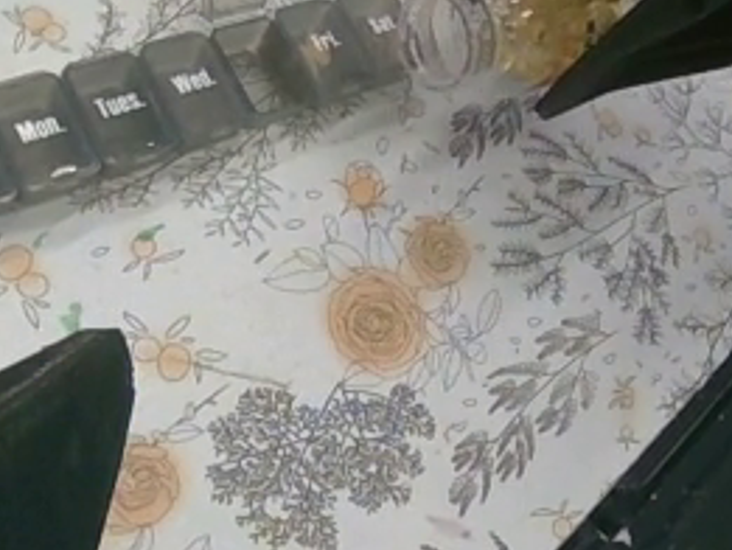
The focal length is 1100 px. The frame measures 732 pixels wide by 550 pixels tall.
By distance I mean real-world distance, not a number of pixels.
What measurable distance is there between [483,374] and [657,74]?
0.427 feet

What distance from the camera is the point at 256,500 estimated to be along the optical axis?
37.0 cm

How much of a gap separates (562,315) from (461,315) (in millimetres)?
47

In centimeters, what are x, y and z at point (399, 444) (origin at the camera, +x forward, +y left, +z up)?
(39.7, -1.3, -6.0)

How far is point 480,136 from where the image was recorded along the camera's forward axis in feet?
1.518

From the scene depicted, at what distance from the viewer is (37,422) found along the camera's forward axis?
0.403 feet

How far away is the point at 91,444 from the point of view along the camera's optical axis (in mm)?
140

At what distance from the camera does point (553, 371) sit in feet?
1.424

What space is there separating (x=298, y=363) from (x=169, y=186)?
0.256ft

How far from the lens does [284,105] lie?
41.3cm

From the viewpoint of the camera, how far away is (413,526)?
0.387 m

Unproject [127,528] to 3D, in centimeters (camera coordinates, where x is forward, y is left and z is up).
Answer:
(35.1, 7.3, -7.8)

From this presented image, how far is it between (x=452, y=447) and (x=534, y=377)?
1.89 inches

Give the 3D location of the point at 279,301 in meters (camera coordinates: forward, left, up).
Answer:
(0.399, 0.030, -0.009)

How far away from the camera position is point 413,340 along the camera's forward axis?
1.358 ft

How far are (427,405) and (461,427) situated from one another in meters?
0.015

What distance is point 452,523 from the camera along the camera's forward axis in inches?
15.49

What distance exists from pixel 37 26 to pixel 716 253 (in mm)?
303
